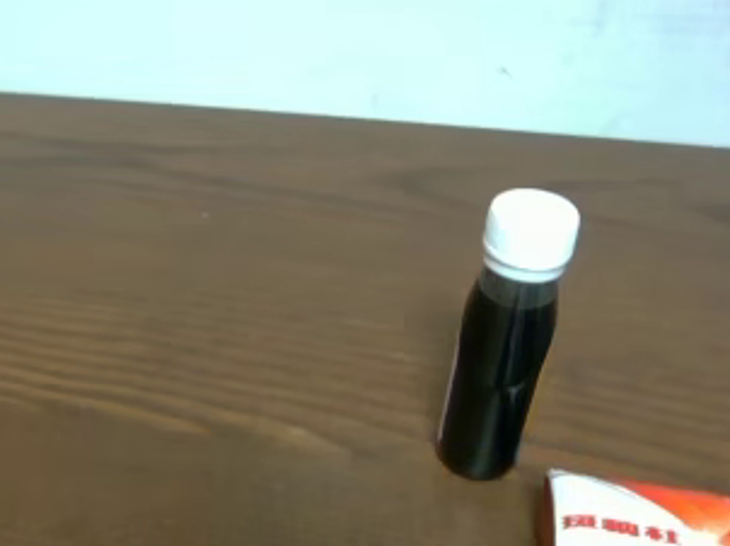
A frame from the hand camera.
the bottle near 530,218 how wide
The bottle near 530,218: about 3.1 centimeters.
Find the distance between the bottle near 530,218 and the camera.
It's 25.3 centimeters away.
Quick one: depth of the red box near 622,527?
Roughly 25.8 centimeters from the viewpoint.
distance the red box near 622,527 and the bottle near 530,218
Estimated: 10.6 centimeters.
